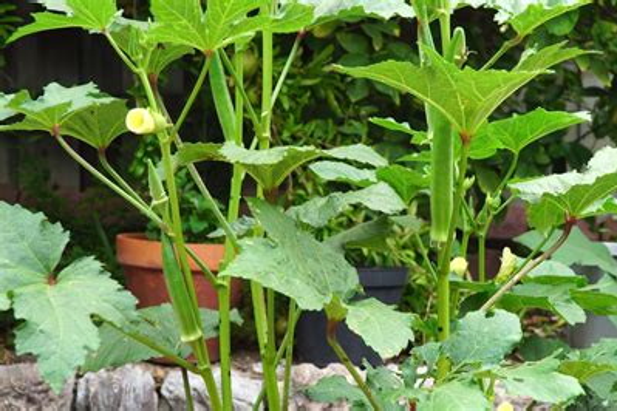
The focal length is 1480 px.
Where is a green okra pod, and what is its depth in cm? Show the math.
Position in the image: (180, 292)
Opposite edges: (163, 234), (192, 340)
Size in the image = sqrt((192 - 163)^2 + (340 - 234)^2) = 110 px
Physical size ≈ 15.3 cm
Depth = focal length * physical size / size in the image = 1480 * 15.3 / 110 = 205.9 cm
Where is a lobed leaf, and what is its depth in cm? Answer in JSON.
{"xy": [588, 184], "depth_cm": 197.0}
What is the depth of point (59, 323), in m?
1.775
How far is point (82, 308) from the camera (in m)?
1.808
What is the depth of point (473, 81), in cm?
182.7
